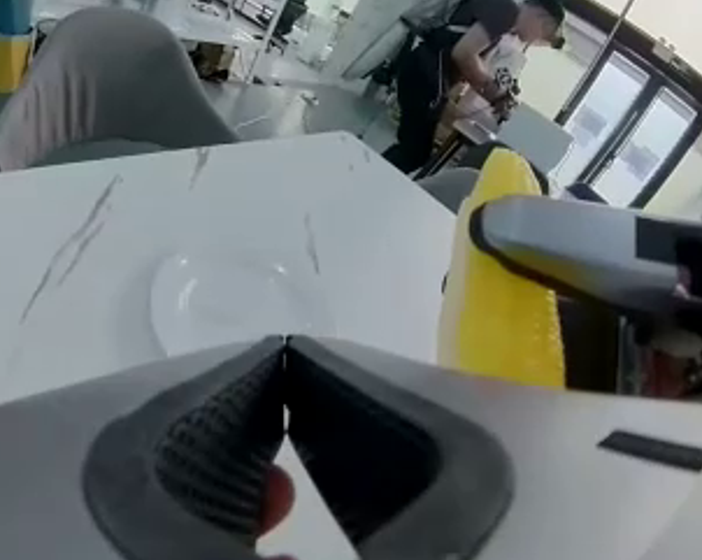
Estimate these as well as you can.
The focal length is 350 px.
### Is the camera closer to the plate near [231, 293] than to the spot near [505, 293]?
no

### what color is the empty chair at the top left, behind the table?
Grey

### Give me the depth of the point at [387, 307]. (Unit: m)
Its depth is about 0.380 metres.

### what's the real distance the point at [496, 24] to the spot near [505, 293]
(Unit: m)
Close to 1.632 metres.

### camera distance: the point at [12, 124] less than the point at [108, 91]?
yes

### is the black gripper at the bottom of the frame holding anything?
Nothing clearly visible, jaws look closed

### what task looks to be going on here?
Probably putting the yellow object held by the other gripper onto the plate, though the goal isn't certain from one frame.

